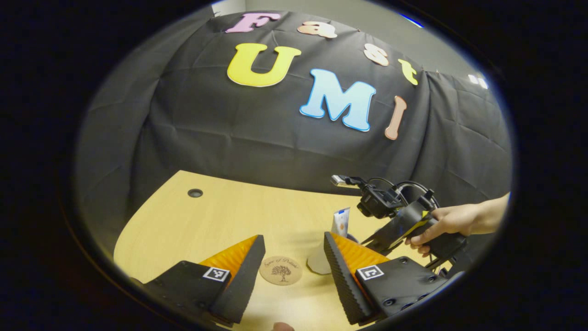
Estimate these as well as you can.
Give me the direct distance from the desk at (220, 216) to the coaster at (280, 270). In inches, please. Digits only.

11.3

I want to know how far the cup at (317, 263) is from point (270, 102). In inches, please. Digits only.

31.3

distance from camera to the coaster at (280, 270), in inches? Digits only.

11.6

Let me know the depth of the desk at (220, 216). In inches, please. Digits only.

17.3

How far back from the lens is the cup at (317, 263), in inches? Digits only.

12.2

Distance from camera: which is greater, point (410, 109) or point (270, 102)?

point (410, 109)

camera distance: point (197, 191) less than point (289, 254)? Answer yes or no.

no

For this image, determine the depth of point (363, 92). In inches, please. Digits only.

29.0

